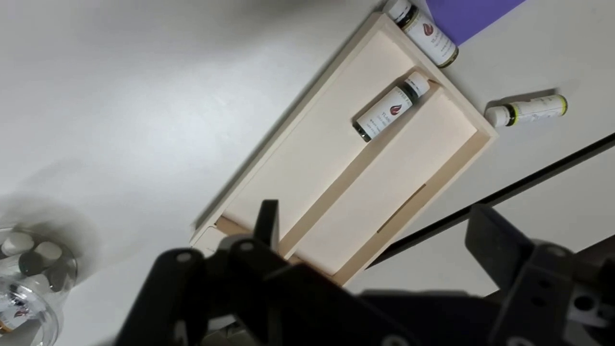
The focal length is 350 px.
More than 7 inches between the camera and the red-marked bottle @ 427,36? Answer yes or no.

Yes

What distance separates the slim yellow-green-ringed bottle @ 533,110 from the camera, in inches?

The depth is 14.2 inches.

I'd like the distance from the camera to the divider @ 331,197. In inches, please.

15.0 inches.

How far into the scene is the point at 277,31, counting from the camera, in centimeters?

Roughly 30.7 centimeters.

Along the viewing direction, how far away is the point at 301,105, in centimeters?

Depth: 33.6 centimeters.

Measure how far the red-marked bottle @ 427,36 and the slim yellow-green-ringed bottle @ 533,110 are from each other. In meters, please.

It comes to 0.147 meters.

